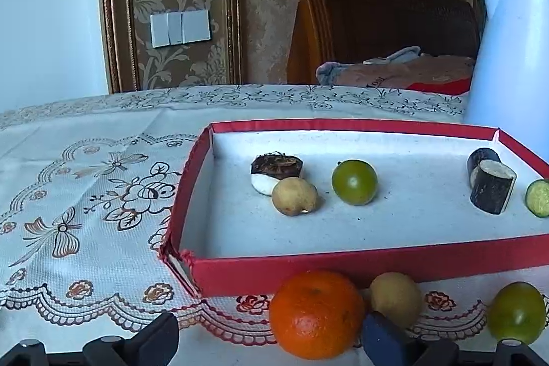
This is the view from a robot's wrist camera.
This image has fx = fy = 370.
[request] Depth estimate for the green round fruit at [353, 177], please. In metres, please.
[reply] 0.263m
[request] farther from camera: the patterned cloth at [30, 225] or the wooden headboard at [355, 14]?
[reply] the wooden headboard
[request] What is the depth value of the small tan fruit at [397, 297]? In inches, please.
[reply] 6.8in
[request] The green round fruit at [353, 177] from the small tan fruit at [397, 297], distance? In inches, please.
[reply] 4.5in
